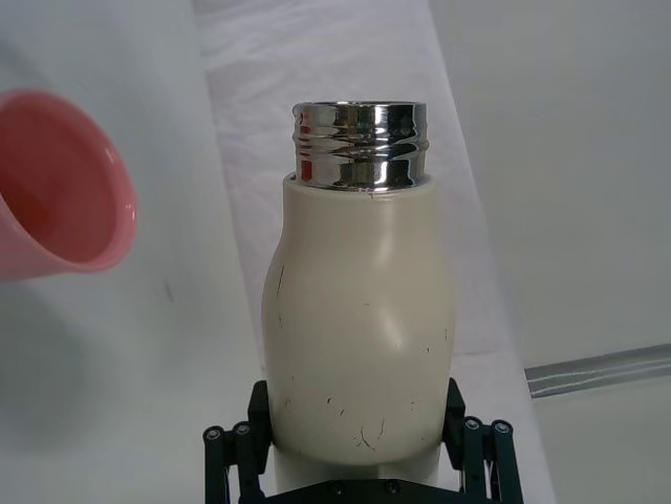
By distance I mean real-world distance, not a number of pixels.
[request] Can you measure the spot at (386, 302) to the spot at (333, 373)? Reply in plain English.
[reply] The spot at (386, 302) and the spot at (333, 373) are 2.8 cm apart.
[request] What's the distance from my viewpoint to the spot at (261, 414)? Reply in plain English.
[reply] The spot at (261, 414) is at a depth of 15.5 cm.
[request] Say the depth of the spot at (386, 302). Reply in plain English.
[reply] The distance between the camera and the spot at (386, 302) comes out to 12.3 cm.
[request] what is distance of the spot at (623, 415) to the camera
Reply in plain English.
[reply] From where the picture was taken, the spot at (623, 415) is about 68.8 cm away.
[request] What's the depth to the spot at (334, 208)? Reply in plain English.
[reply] The spot at (334, 208) is at a depth of 11.8 cm.
